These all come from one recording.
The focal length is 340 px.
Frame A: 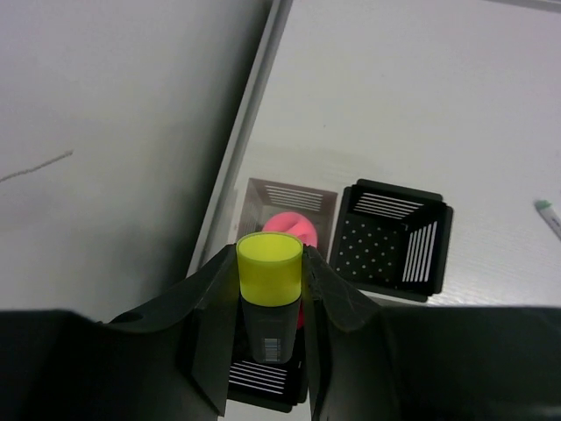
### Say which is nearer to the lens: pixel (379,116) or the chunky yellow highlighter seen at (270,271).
chunky yellow highlighter seen at (270,271)

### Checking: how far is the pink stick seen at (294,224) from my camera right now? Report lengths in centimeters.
24.6

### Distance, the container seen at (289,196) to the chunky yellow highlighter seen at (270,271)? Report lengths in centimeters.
18.7

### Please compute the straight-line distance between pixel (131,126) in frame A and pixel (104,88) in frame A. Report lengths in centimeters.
5.3

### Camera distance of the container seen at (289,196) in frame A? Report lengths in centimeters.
31.4

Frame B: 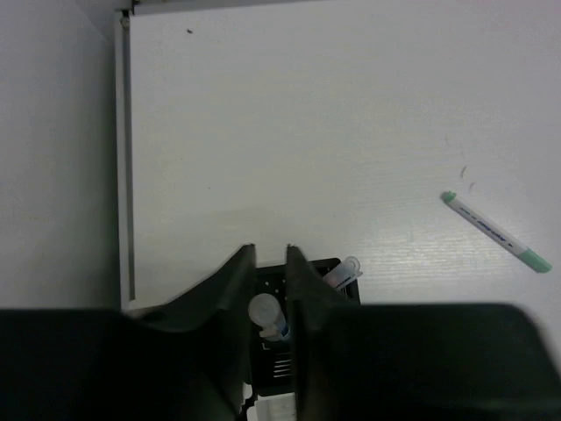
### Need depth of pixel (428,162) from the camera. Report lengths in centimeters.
36.2

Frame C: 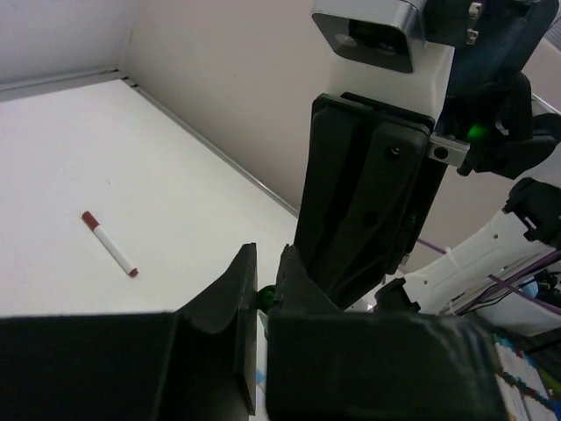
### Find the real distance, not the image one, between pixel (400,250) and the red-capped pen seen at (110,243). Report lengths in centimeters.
43.6

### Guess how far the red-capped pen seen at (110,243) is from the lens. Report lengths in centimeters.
49.6

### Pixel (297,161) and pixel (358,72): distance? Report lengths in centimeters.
70.0

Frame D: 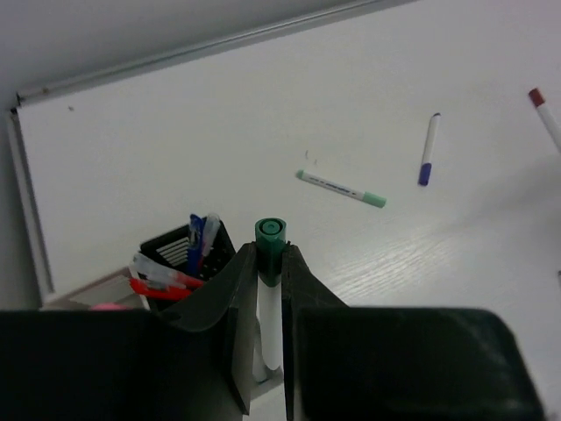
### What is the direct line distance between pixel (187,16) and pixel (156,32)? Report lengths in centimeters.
5.4

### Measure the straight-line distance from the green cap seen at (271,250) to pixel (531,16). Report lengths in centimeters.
75.7

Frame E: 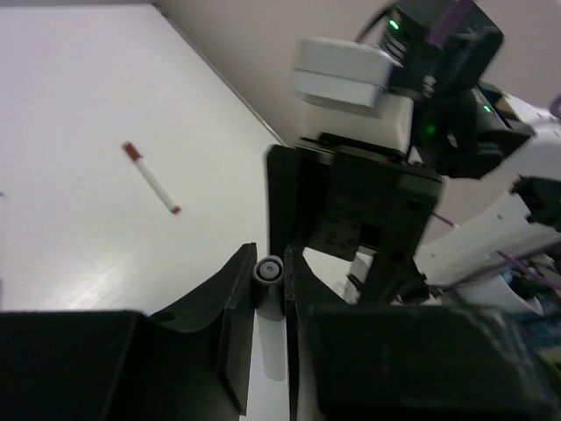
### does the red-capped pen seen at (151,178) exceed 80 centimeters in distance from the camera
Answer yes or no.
No.

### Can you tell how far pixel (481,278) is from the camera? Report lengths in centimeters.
87.6

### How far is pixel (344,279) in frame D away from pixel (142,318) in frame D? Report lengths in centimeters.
39.8

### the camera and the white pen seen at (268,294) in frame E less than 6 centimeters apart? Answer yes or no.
No.

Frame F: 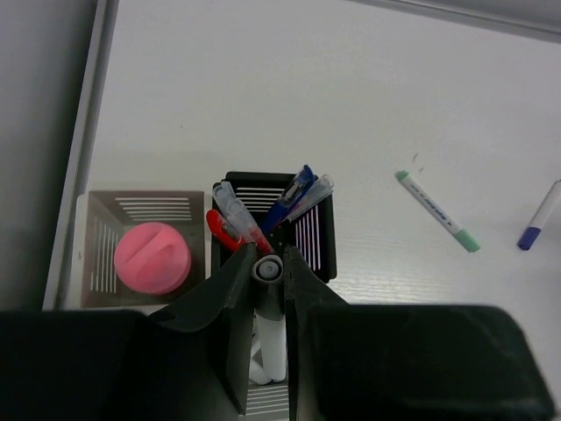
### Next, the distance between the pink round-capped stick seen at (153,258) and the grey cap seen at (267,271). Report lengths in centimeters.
9.6

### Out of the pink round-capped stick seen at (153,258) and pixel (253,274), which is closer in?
pixel (253,274)

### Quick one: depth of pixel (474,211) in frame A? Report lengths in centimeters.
36.8

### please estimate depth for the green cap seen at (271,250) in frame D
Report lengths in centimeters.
13.7

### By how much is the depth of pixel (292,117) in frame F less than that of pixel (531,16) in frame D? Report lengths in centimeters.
23.3

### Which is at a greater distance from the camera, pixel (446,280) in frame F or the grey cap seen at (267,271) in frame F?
pixel (446,280) in frame F

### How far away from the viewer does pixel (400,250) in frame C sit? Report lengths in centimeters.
20.3

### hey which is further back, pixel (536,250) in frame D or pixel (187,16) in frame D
pixel (187,16) in frame D

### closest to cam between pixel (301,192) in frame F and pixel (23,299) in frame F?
pixel (301,192) in frame F

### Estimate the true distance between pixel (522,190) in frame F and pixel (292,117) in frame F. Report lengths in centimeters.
30.5

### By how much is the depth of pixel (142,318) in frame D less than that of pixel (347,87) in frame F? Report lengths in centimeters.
37.3

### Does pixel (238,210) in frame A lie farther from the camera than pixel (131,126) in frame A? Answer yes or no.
No.

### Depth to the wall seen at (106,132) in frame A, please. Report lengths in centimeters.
29.8

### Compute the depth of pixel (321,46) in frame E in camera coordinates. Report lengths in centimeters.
14.4

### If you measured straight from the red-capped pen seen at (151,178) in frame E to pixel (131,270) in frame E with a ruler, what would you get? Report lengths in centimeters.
14.3

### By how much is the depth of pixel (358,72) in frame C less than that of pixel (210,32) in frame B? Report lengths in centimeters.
22.3

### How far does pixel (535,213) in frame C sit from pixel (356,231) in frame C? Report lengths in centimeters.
38.3

